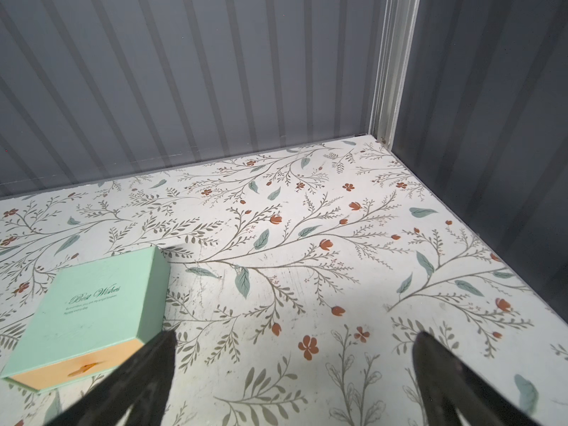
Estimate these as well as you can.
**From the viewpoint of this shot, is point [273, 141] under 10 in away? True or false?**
false

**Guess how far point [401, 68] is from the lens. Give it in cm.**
It's roughly 40.5 cm from the lens.

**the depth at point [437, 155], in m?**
It's about 0.370 m away.

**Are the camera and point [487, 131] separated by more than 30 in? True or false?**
false

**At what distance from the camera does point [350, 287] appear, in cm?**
Somewhere near 23.3 cm.

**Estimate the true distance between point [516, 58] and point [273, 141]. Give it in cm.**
It comes to 35.9 cm.

